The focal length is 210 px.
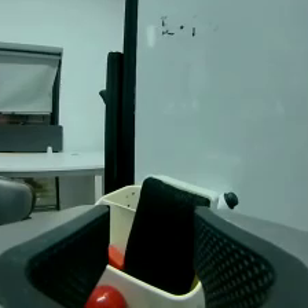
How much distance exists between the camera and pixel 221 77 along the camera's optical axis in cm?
18.5

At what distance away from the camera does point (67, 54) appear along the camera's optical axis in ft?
5.877

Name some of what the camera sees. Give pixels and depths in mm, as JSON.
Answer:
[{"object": "eraser", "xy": [164, 232], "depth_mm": 140}]

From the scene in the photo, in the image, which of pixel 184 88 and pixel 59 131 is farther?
pixel 59 131

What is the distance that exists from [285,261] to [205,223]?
4.3cm

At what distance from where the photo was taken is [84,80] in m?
1.923

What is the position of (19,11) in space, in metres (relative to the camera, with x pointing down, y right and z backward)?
(-1.298, -1.305, -1.473)

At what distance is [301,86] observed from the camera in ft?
0.491

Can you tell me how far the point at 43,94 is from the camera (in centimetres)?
194.5

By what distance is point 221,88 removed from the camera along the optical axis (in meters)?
0.187

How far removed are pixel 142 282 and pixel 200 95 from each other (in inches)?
6.62

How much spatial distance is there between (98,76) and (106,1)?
0.829 meters

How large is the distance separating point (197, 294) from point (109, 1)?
7.993 ft

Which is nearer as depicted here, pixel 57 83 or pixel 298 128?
pixel 298 128

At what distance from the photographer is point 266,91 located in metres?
0.166

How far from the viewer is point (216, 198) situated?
0.446 ft

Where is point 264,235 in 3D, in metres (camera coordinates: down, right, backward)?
(0.035, 0.045, -0.080)

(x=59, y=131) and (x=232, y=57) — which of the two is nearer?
(x=232, y=57)
